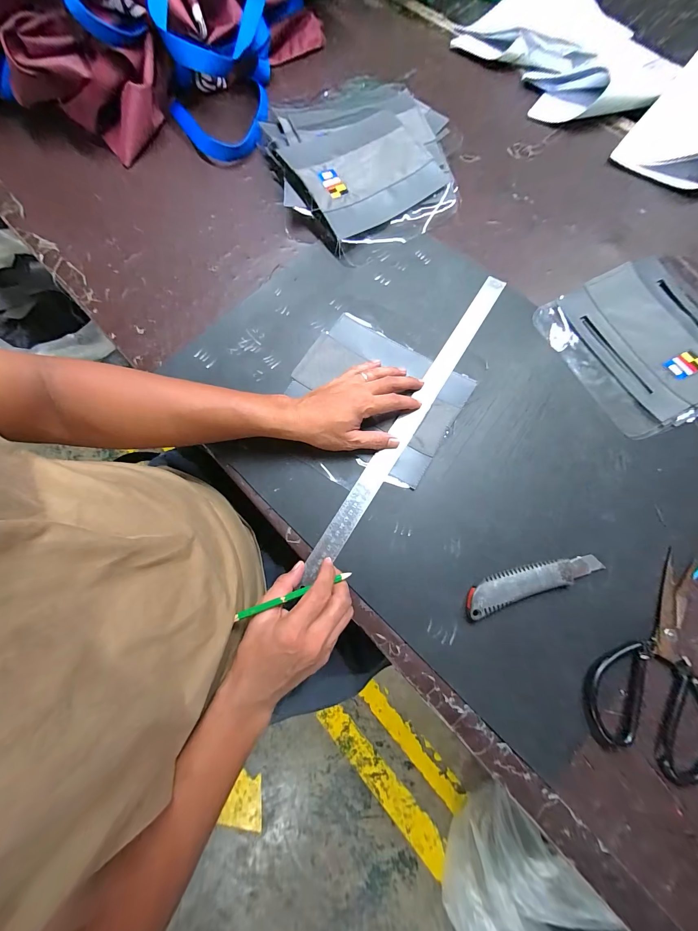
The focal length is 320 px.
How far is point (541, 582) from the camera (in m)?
0.35
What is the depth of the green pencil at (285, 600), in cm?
33.0
